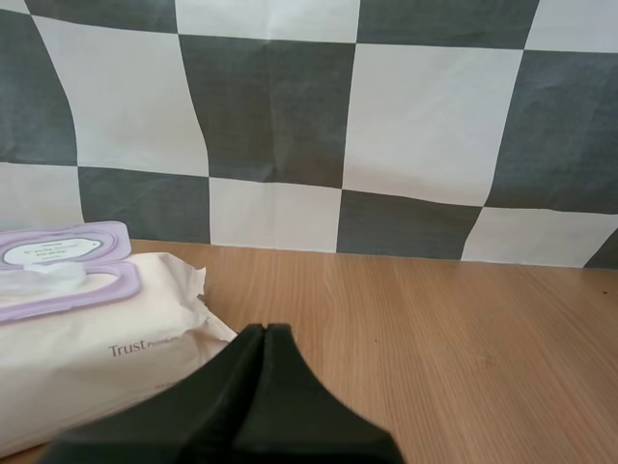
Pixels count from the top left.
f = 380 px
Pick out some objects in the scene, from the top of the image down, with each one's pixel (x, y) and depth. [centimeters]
- checkered cloth: [469, 130]; 37.3 cm
- white wet wipes pack: [60, 371]; 20.6 cm

